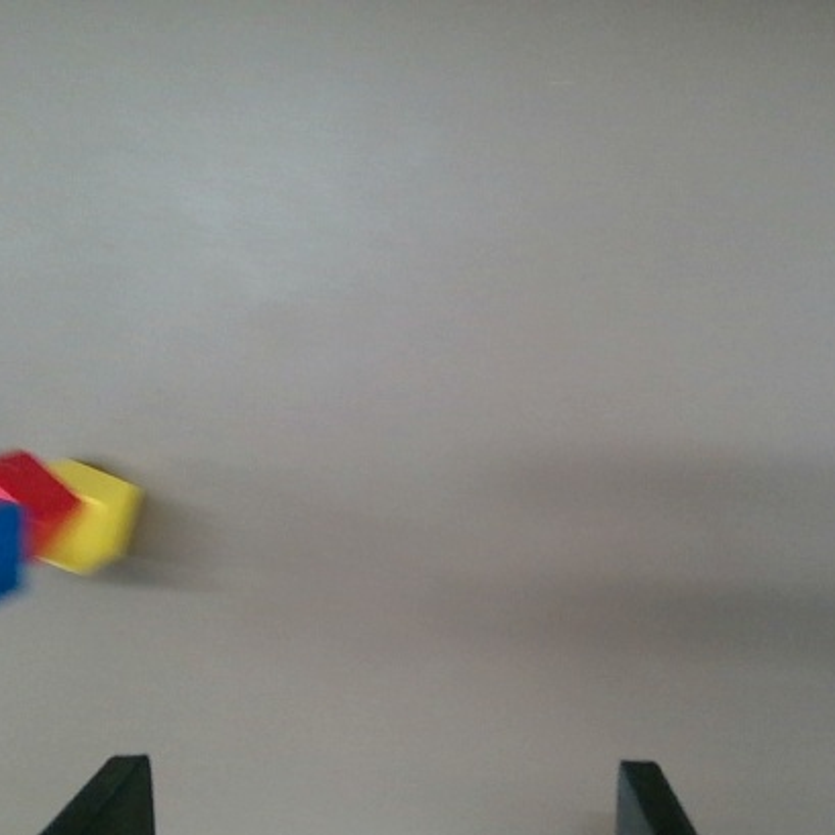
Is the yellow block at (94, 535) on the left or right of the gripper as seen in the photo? left
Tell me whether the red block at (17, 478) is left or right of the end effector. left
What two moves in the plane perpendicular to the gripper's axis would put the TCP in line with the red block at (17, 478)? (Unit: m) left 0.221; up 0.037
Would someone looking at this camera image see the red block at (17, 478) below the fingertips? no
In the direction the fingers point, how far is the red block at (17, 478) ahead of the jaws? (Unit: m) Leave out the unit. 0.273
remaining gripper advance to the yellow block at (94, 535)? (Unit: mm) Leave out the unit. 311
